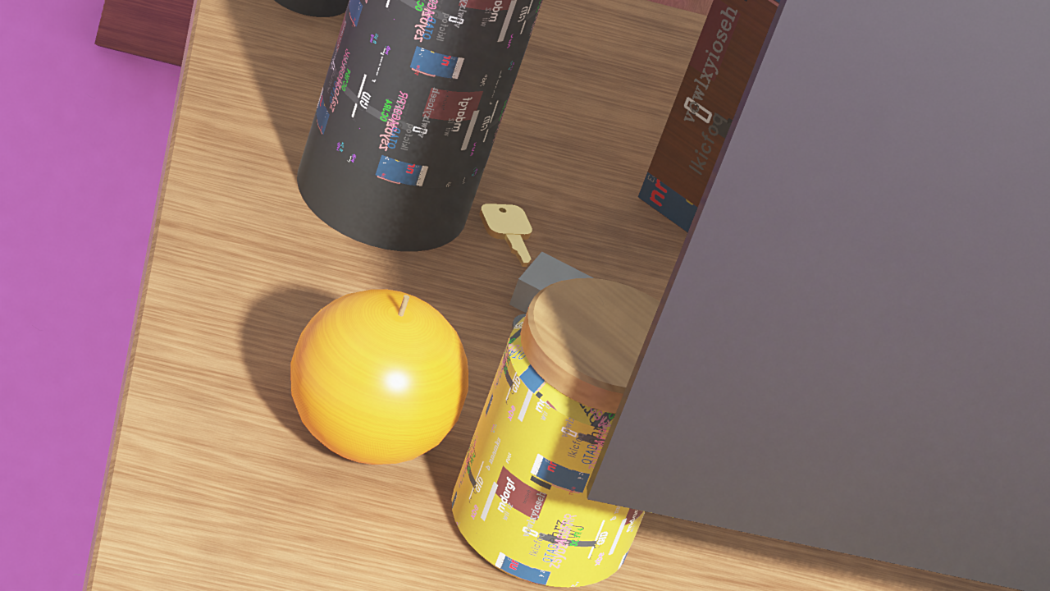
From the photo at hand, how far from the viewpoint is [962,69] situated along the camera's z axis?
1.203m

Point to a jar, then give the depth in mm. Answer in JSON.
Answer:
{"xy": [554, 437], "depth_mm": 1363}

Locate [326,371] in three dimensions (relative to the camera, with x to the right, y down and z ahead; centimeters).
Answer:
(-8.6, 3.3, 140.6)

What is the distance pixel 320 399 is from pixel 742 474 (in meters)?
0.200

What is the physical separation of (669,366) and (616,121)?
1.488 ft

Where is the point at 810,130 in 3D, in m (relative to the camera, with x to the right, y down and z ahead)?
(0.108, -0.063, 1.219)

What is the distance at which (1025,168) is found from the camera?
123.1 cm

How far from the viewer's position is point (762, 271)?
1260mm

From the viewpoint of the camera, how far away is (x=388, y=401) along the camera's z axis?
1401mm

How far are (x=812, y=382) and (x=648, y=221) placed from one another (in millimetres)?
377

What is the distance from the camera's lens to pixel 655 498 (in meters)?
1.331

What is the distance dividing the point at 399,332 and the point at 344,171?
172mm

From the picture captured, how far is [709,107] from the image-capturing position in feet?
5.332

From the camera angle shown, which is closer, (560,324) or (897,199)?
(897,199)

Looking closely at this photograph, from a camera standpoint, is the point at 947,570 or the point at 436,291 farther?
the point at 436,291

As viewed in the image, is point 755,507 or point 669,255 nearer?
point 755,507

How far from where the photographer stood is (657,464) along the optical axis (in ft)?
4.330

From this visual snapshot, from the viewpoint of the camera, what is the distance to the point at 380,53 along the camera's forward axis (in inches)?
59.79
